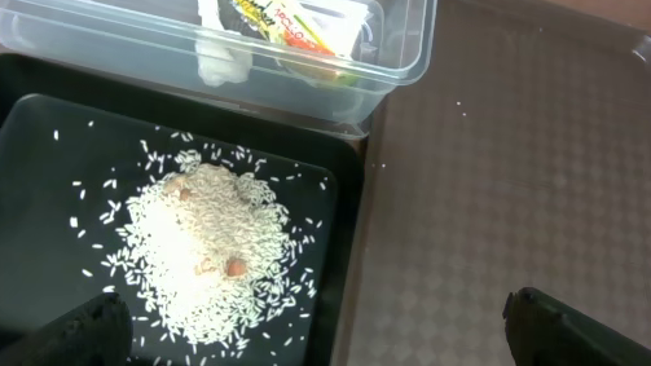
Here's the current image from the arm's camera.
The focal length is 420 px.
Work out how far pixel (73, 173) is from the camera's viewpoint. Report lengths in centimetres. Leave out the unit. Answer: 29.2
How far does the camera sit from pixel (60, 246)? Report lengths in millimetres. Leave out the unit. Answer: 278
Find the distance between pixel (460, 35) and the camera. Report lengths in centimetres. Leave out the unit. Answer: 39.1
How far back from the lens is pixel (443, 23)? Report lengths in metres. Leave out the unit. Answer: 0.392
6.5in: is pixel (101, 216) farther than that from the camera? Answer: yes
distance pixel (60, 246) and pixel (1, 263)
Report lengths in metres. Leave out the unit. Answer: 0.036
